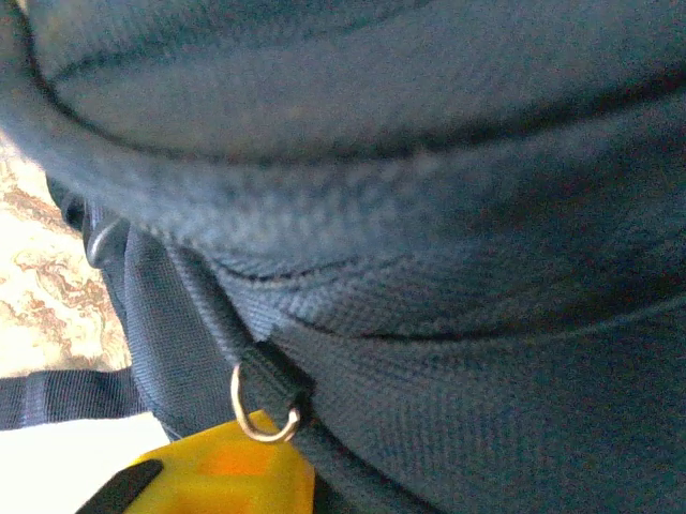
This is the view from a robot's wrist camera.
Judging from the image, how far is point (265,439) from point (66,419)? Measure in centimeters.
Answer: 17.8cm
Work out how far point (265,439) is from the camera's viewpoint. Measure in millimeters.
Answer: 69mm
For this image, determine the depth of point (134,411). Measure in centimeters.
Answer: 19.1cm
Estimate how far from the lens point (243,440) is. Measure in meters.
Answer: 0.073m
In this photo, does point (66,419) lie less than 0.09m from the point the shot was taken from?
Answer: No
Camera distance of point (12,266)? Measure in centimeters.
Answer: 23.8cm
